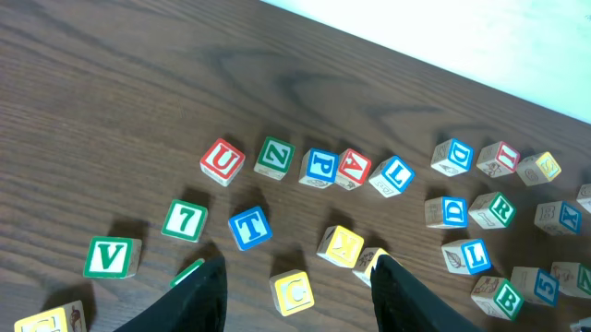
**Question:** With scissors working down from the picture's top, which of the green-lettered block at <183, 226> or the yellow block at <50, 318> do they reach first?
**Answer:** the green-lettered block

**Question:** Scrolling through this picture from its upper end, which of the yellow block at <50, 318> or the green-lettered block at <183, 226> do you come across first?
**Answer:** the green-lettered block

**Question:** If the robot exchanged the positions of the yellow-faced cube at <290, 284> and the yellow block at <50, 318>, would the yellow-faced cube at <290, 284> appear on the right or left of the yellow block at <50, 318>?
**Answer:** left

**Question:** After turning this image 90 degrees to the right, is the green-lettered block at <183, 226> in the bottom or top half?
**Answer:** top

**Question:** In the camera image, which way should you move to go from the green-lettered block at <183, 226> toward the yellow block at <50, 318>, right or left?
**Answer:** left

**Question:** Someone sees this photo directly on a screen. Which half, right or left, should they look at to find the small wooden cube at <114, 252>?
**Answer:** left

